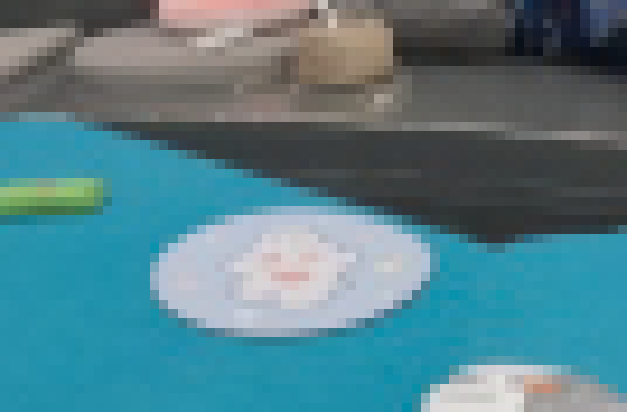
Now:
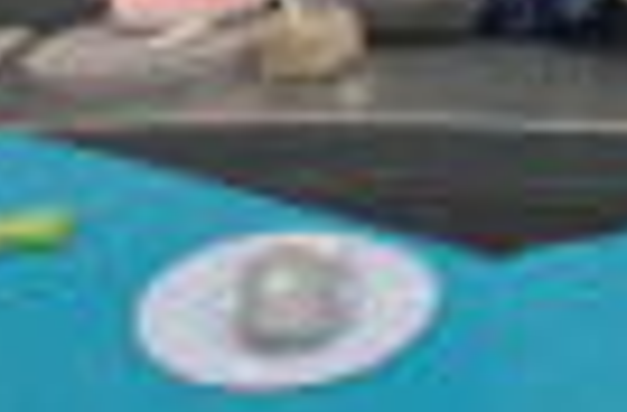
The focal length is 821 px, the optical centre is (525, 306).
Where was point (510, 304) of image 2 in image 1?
[513, 291]
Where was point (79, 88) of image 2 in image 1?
[123, 84]
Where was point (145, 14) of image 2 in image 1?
[190, 17]
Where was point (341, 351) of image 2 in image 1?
[339, 309]
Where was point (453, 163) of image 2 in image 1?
[472, 169]
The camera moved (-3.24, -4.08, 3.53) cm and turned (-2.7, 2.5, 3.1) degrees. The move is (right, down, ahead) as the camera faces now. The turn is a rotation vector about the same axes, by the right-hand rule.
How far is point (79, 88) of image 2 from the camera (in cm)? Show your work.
Match in image 1: (123, 84)
Lens distortion: too large to triangulate
Depth ≈ 98.3 cm
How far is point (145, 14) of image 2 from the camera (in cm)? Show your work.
Match in image 1: (190, 17)
Lens distortion: too large to triangulate
Depth ≈ 111.5 cm
